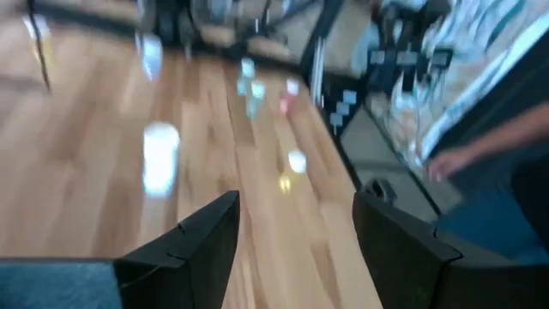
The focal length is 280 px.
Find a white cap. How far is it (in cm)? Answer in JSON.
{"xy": [296, 155], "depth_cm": 43.2}
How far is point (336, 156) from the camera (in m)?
0.58
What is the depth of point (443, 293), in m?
0.06
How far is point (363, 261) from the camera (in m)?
0.41
